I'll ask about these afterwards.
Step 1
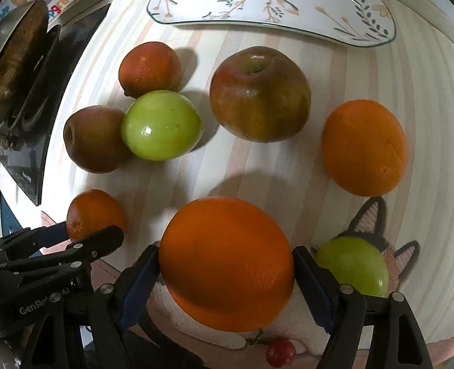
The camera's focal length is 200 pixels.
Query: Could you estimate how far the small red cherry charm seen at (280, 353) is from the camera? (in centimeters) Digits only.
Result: 12.1
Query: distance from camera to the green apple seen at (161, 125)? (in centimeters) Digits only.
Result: 11.8
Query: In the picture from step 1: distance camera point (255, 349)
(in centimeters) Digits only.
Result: 14.5
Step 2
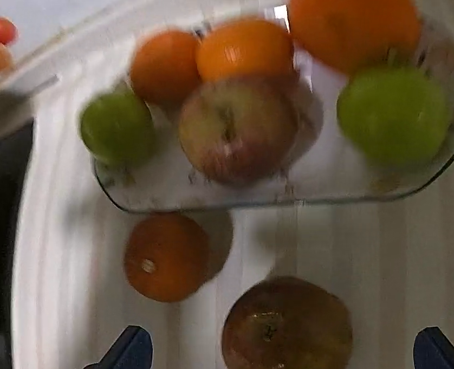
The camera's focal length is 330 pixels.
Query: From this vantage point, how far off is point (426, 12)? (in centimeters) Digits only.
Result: 21.6
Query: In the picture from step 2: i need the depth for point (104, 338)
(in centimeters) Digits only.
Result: 23.8
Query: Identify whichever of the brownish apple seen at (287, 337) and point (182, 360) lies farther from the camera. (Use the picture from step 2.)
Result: point (182, 360)
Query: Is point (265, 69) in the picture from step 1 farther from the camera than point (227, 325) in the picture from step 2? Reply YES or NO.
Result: NO
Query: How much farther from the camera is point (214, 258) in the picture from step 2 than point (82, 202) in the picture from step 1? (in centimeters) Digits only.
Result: 8.4
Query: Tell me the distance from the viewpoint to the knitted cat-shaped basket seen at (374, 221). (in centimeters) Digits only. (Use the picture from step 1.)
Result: 12.7
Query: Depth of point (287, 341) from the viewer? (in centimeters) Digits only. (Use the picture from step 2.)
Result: 13.2
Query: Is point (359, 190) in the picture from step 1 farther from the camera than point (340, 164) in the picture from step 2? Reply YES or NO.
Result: NO
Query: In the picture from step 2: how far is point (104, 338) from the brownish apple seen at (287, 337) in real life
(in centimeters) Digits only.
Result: 17.5
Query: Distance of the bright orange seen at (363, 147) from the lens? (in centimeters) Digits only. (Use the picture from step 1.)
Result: 9.0
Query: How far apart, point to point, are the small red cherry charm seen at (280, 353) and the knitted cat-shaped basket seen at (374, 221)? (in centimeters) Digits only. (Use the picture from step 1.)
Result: 13.9
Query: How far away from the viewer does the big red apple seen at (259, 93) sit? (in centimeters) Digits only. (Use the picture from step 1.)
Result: 9.7
